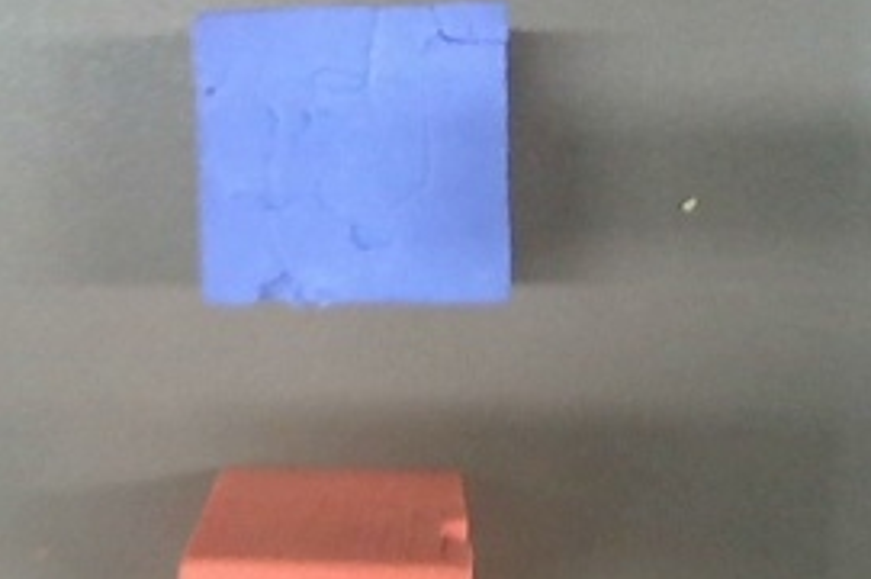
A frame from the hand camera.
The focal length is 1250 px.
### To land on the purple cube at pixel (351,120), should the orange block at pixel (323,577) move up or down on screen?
Up

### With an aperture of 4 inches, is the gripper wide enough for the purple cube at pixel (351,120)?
Yes

